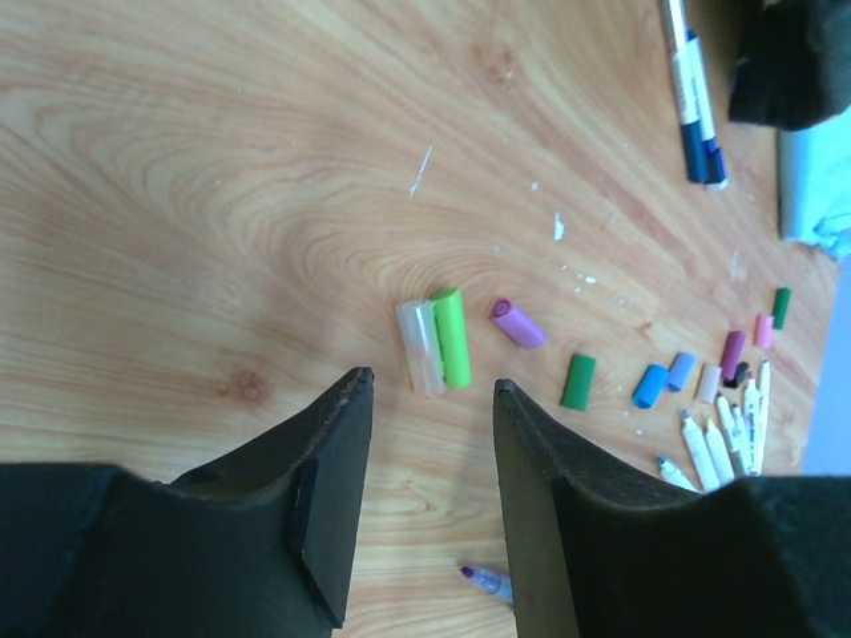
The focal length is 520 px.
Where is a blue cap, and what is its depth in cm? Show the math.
Position in the image: (654, 379)
Opposite edges: (639, 407), (662, 366)
Span in pixels = sqrt((662 - 639)^2 + (407 - 366)^2) = 47 px
Actual span ≈ 3.2 cm
Distance = focal length * actual span / span in pixels = 520 * 3.2 / 47 = 35.4 cm
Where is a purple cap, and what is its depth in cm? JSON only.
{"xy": [507, 315], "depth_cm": 23.4}
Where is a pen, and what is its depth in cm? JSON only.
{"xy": [681, 67], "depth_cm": 32.1}
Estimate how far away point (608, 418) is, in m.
0.321
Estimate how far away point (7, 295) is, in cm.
12.5
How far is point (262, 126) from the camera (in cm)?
16.2
